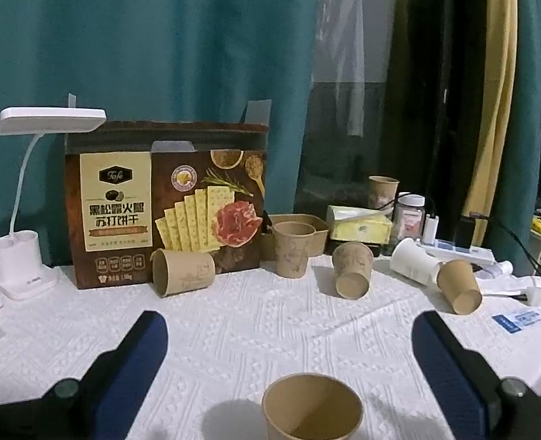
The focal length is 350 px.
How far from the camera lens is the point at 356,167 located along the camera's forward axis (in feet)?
5.010

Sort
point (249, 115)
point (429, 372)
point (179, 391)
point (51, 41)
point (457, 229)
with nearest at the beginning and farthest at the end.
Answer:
point (429, 372) → point (179, 391) → point (51, 41) → point (249, 115) → point (457, 229)

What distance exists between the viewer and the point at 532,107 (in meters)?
0.906

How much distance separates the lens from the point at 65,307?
1.430 feet

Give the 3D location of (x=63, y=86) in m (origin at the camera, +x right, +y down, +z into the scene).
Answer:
(-0.352, -0.222, 0.483)

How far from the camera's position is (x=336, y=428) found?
244 millimetres

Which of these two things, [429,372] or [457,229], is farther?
[457,229]

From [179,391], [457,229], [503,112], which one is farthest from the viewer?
[503,112]

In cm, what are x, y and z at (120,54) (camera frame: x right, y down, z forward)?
(-26.0, -28.1, 51.3)

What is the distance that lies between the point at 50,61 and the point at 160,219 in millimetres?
337

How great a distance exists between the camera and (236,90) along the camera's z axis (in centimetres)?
63.8

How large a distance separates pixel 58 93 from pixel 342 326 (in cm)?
58.4

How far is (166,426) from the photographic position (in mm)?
278

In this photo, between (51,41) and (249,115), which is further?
(249,115)

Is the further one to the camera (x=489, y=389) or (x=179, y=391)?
(x=179, y=391)

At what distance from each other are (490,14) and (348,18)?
0.728 m

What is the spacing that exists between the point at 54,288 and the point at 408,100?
133.7 centimetres

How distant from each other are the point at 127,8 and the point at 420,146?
113.5 cm

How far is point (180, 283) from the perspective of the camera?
501 mm

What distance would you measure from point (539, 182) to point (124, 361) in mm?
1853

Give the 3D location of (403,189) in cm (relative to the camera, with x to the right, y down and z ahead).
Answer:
(53.8, -12.6, 134.0)

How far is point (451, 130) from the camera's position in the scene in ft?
3.796

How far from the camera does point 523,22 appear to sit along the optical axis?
2.770 ft
